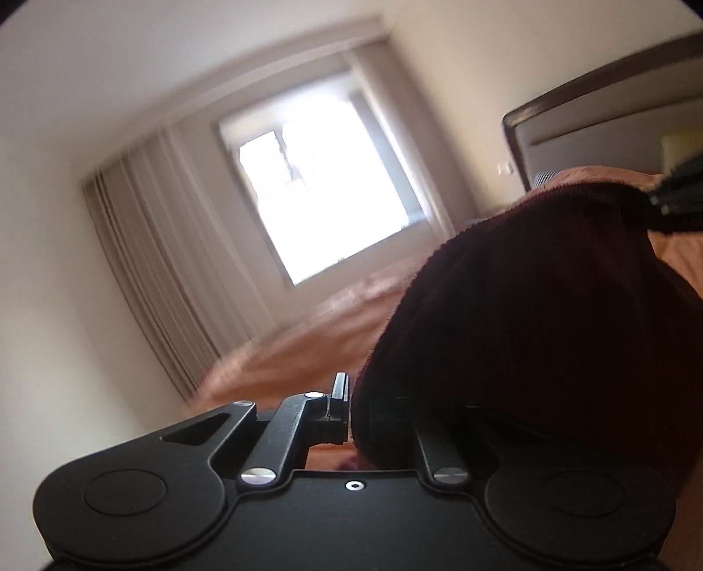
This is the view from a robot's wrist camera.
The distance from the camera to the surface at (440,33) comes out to 1.8 meters.
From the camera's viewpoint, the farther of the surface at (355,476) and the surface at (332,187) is the surface at (332,187).
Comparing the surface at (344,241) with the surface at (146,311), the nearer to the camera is the surface at (146,311).
